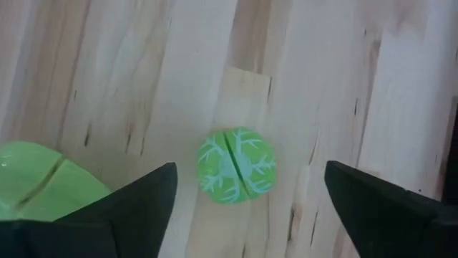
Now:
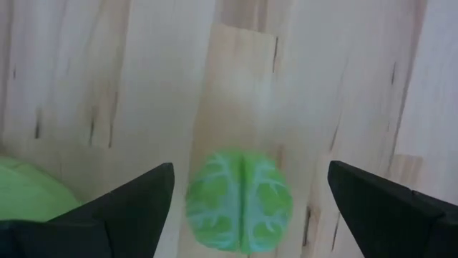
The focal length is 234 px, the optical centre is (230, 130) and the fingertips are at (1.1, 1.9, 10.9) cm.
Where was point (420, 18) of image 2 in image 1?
[374, 67]
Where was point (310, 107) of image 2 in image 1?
[294, 131]
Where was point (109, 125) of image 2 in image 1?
[142, 138]
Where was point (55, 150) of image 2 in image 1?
[99, 155]
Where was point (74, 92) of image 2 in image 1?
[118, 111]
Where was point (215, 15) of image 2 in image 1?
[226, 59]
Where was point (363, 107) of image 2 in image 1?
[333, 132]
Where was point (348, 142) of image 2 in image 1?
[322, 158]
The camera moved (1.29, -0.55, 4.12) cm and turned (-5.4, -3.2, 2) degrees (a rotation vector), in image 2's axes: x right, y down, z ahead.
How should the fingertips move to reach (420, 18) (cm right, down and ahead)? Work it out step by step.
Match in image 1: (374, 67)
Lens distortion: small
Corrected for the turn = (374, 67) rotated by (5.4, 3.2, -2) degrees = (395, 34)
Disparity in x = 395 − 420 = -25 px
Pixels from centre = 395 − 230 = 165 px
Depth = (focal length × move right − pixels from centre × move ahead) ÷ disparity = (234 × 1.29 − 165 × 4.12) ÷ (-25) = (301.86 − 679.8) ÷ (-25) = -377.94 ÷ (-25) = 15.1 cm
Right of the camera ≈ 12.5 cm
Down from the camera ≈ -7.3 cm
From the fingertips = (right, down, depth) − fingertips = (12.5, -7.3, 15.1) − (1.1, 1.9, 10.9) = (11.4, -9.2, 4.2) cm
Between the fingers? no
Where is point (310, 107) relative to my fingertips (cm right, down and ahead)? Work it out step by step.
Match in image 1: (294, 131)
Lens distortion: small
Corrected for the turn = (294, 131) rotated by (5.4, 3.2, -2) degrees = (308, 106)
Disparity in x = 308 − 310 = -2 px, too small to triangulate
Depth ≈ 14.1 cm
Right of the camera = (x − centre x) × depth ÷ focal length = (310 − 230) × 14.1 ÷ 234 = 4.8 cm
Down from the camera = (y − centre y) × depth ÷ focal length = (107 − 130) × 14.1 ÷ 234 = -1.4 cm
From the fingertips = (right, down, depth) − fingertips = (4.8, -1.4, 14.1) − (1.1, 1.9, 10.9) = (3.7, -3.3, 3.2) cm
Between the fingers? no
